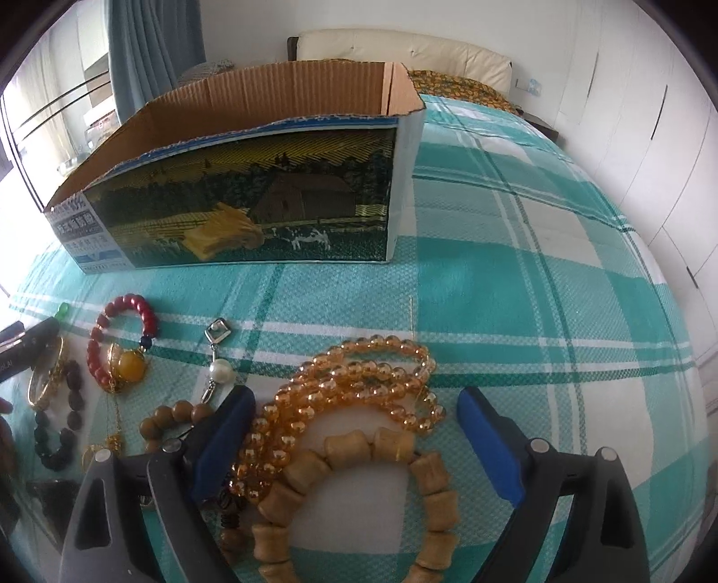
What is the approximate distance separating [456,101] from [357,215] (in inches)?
21.35

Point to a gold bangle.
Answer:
(45, 381)

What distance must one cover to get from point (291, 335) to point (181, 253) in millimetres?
95

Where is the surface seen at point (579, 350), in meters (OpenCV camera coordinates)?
(0.134, 0.024, 0.123)

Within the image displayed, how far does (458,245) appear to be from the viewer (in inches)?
6.54

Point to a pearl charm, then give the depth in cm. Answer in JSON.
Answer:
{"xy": [220, 372], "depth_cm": 11.2}

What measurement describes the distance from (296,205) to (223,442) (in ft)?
0.347

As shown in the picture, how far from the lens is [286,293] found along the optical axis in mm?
146

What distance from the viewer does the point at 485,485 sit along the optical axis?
0.090m

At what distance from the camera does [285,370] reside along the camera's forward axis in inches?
4.79

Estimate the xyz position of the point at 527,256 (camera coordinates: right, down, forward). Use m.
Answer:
(0.121, -0.038, 0.163)

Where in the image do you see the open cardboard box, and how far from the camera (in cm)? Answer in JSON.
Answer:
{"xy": [251, 202], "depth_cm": 11.9}

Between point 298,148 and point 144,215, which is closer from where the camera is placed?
point 298,148

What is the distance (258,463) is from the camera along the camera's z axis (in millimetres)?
90

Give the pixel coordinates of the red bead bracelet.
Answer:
(121, 345)

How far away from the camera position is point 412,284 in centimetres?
14.8

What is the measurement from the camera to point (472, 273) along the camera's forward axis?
0.153 metres

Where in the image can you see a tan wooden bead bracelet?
[359, 493]

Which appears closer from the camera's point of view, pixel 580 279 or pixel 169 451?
pixel 169 451

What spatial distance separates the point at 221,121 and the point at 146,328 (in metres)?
0.248

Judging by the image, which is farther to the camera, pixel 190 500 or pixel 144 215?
pixel 144 215

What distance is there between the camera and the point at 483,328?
133mm
